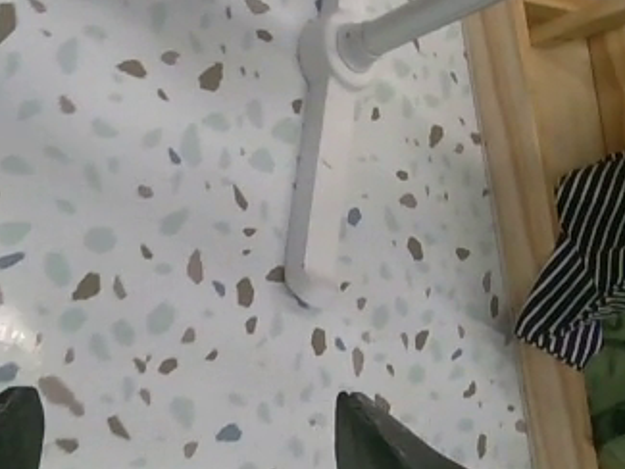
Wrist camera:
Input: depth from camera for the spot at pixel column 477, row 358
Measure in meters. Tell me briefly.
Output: The spot at pixel column 477, row 358 lies at roughly 0.640 m from the camera.
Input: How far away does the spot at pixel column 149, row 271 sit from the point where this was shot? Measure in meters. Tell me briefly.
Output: The distance from the camera to the spot at pixel column 149, row 271 is 0.428 m.
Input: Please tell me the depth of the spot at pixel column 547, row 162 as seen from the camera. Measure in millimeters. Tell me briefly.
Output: The camera sees the spot at pixel column 547, row 162 at a depth of 653 mm.
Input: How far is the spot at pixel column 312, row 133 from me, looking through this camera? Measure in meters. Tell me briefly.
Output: The spot at pixel column 312, row 133 is at a depth of 0.522 m.
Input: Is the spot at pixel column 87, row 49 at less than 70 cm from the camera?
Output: Yes.
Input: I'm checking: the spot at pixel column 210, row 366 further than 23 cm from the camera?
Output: Yes.
